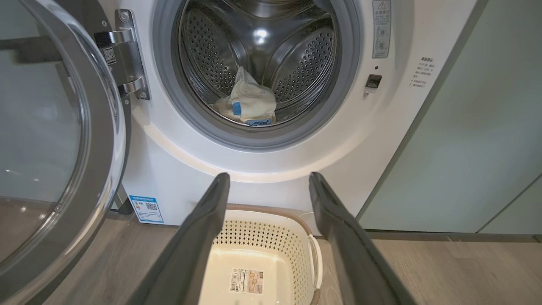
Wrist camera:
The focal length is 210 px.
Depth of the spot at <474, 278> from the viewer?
Roughly 0.579 metres from the viewpoint.

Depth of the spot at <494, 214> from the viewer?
Roughly 0.556 metres from the viewpoint.

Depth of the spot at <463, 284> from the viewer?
Roughly 0.560 metres from the viewpoint.

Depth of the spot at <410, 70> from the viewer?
Roughly 0.319 metres from the viewpoint.

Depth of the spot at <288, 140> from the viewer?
Roughly 0.426 metres from the viewpoint.

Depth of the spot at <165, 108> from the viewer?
Roughly 0.385 metres from the viewpoint.

